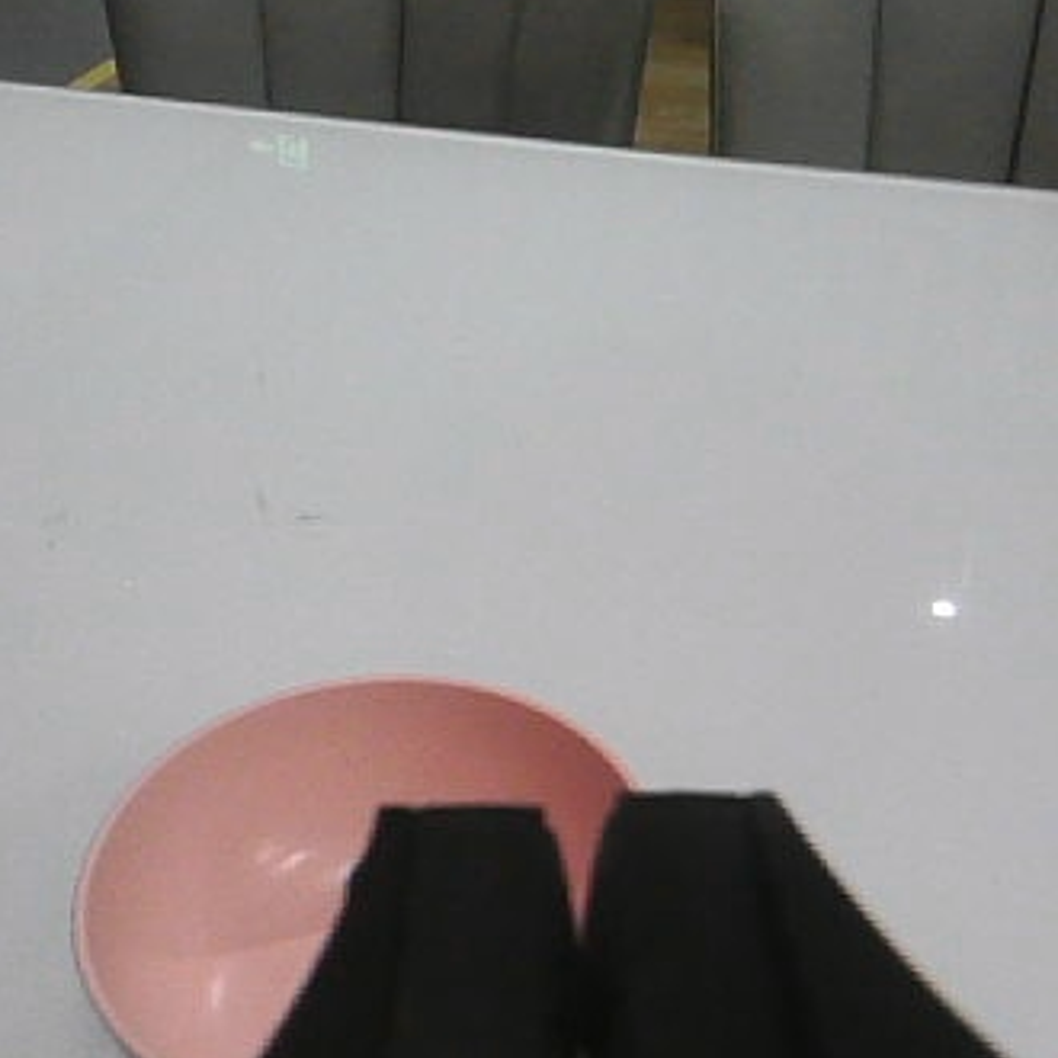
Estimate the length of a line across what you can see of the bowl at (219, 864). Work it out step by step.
Actual span ≈ 13.0 cm
Opposite edges: (87, 986), (563, 720)
Span in the image = sqrt((563 - 87)^2 + (986 - 720)^2) = 545 px
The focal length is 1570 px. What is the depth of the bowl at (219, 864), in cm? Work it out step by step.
Depth = focal length * actual span / span in the image = 1570 * 13.0 / 545 = 37.4 cm
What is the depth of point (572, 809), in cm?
39.9
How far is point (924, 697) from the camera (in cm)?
50.3
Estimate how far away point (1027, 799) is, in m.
0.47
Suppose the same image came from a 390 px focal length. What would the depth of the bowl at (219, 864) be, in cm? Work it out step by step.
Depth = focal length * actual span / span in the image = 390 * 13.0 / 545 = 9.3 cm
